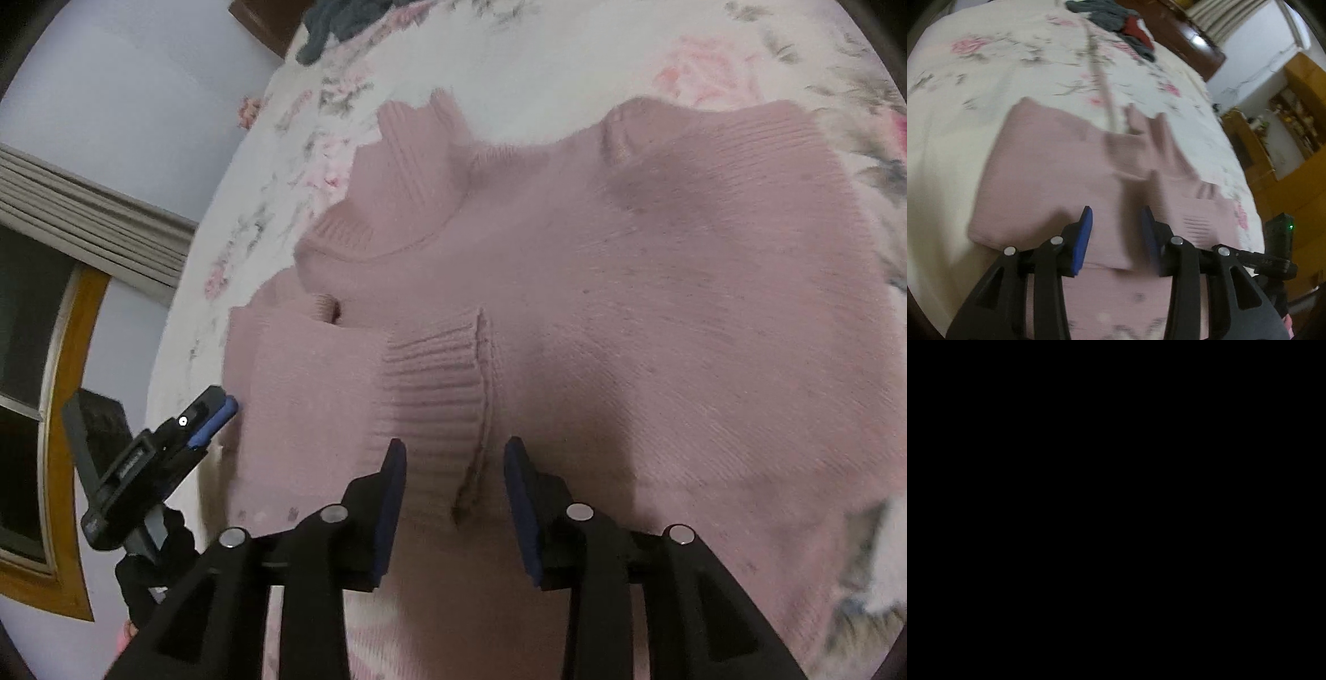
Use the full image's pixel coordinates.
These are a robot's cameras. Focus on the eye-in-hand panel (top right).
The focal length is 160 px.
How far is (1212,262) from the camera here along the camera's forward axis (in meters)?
0.063

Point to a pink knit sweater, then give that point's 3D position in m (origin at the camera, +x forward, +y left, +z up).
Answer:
(1053, 167), at (0.147, 0.062, 0.004)

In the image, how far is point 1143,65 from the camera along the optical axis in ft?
1.683

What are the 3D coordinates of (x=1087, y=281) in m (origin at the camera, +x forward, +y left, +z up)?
(0.112, 0.026, -0.092)

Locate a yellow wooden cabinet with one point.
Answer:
(1299, 136)

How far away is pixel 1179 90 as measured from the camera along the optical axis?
2.042 ft

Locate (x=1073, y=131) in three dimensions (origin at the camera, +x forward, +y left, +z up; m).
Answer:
(0.184, 0.053, 0.048)

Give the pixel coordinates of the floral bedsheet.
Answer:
(986, 65)

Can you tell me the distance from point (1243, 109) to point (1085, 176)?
2.450 m

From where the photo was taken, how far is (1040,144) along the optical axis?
0.147 m

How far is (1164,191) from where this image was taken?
174 mm

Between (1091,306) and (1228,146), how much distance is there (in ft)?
3.192

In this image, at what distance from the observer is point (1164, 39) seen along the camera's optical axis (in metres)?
1.015

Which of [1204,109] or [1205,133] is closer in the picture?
[1205,133]

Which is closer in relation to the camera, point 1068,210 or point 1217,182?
point 1068,210

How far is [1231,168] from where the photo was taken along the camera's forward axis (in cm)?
51.7

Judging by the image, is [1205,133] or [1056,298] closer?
[1056,298]

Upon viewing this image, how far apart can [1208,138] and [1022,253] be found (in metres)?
0.609

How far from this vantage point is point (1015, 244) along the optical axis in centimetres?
9.2

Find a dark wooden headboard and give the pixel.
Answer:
[1181, 39]

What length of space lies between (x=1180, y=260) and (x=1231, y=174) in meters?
0.566
